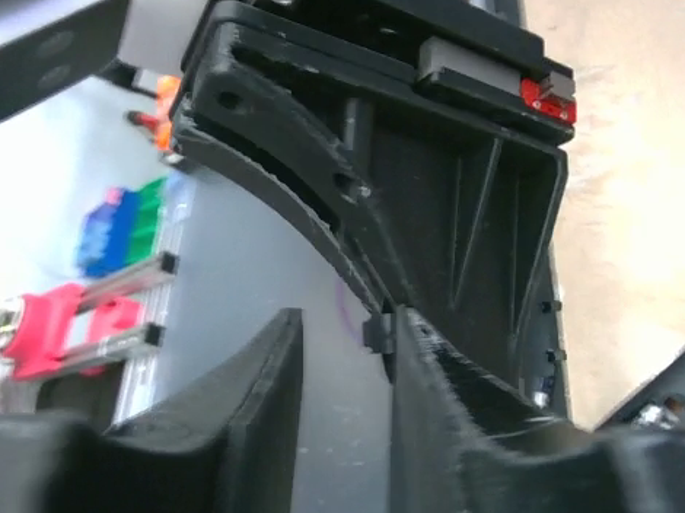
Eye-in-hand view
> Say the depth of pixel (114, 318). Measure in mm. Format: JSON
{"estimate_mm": 865}
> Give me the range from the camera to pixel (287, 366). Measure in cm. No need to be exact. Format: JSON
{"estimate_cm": 11}
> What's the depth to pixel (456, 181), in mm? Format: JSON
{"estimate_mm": 159}
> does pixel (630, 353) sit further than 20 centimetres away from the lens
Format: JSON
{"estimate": true}
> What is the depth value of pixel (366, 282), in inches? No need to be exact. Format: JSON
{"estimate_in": 6}
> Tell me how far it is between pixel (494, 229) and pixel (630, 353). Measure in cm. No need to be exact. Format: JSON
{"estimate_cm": 27}
